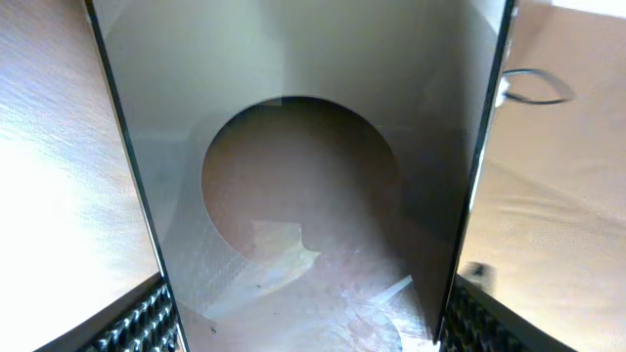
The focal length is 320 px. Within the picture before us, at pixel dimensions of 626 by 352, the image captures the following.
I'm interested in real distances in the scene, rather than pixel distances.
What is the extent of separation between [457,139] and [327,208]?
0.033 meters

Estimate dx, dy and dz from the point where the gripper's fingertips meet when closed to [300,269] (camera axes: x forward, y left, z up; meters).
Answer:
(-0.012, 0.003, 0.009)

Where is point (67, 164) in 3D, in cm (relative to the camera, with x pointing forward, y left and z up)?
(14.5, 11.4, 0.5)

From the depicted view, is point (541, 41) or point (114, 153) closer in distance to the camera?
point (114, 153)

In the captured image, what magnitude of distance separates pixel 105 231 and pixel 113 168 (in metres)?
0.040

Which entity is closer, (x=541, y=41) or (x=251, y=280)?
(x=251, y=280)

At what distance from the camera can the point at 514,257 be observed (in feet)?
2.720

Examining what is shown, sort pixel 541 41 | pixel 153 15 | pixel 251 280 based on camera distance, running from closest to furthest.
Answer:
pixel 153 15
pixel 251 280
pixel 541 41

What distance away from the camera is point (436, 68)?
0.064 metres

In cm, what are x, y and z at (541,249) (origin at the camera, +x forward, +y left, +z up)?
(79.2, -57.0, -18.5)

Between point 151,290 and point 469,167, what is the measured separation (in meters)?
0.081

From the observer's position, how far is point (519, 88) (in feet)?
2.661

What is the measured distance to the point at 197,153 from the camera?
7.2cm

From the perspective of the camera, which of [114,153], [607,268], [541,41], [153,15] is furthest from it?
[541,41]

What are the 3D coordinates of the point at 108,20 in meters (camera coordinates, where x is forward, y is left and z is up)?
(0.062, 0.041, 0.031)

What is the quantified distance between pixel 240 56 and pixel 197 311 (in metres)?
0.069

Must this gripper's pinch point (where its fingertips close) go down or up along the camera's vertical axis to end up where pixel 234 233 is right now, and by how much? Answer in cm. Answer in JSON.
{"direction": "up", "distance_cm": 2.0}

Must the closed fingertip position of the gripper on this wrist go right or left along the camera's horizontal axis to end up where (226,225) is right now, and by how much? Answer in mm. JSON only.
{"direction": "left", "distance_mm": 21}

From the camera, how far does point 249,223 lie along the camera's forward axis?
0.258 feet

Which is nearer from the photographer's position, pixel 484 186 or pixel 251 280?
pixel 251 280

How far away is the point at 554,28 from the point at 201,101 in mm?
980

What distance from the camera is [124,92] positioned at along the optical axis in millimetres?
67

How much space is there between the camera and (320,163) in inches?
2.85

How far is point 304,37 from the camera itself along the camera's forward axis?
6.3cm

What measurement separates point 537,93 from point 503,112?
86 millimetres

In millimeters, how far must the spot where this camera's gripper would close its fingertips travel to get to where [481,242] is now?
925

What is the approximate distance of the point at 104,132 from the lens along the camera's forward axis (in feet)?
0.490
